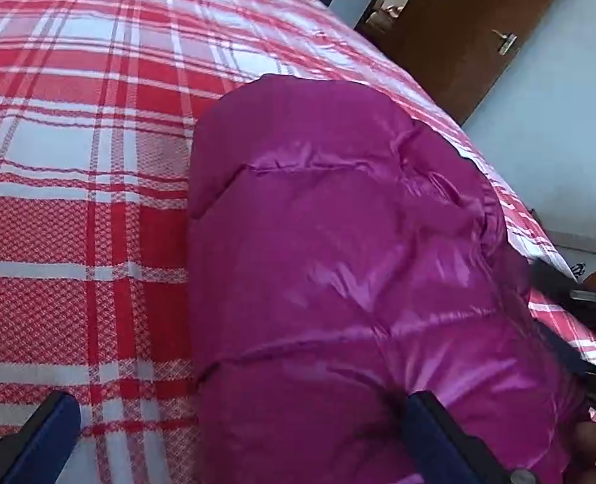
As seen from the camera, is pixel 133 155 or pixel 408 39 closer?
pixel 133 155

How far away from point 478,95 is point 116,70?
2219 millimetres

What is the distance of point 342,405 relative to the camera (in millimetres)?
101

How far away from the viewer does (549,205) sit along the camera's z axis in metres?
1.704

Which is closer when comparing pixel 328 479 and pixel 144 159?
pixel 328 479

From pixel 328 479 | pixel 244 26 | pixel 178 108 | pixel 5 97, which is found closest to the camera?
pixel 328 479

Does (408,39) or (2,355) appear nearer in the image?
(2,355)

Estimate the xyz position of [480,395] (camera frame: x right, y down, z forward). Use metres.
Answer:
(0.067, 0.052, 0.119)

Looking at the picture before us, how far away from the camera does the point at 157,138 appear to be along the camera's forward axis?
0.697 ft

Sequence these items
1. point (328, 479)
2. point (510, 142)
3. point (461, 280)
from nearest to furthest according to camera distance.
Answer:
point (328, 479)
point (461, 280)
point (510, 142)

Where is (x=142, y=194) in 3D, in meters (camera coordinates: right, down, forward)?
(-0.075, -0.024, 0.177)

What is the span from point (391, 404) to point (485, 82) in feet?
7.619

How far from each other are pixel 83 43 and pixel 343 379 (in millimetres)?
320

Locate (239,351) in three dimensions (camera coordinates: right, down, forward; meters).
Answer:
(-0.016, 0.031, 0.105)

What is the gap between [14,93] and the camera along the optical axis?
18.4cm

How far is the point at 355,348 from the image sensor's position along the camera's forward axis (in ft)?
0.364

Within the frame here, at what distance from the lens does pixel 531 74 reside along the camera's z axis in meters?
1.725

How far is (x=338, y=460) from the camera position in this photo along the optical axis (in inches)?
3.56

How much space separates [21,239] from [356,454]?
0.480 ft

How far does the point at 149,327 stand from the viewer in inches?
5.24

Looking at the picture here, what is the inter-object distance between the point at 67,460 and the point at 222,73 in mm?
318

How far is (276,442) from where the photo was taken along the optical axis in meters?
0.091

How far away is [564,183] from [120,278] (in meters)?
2.087
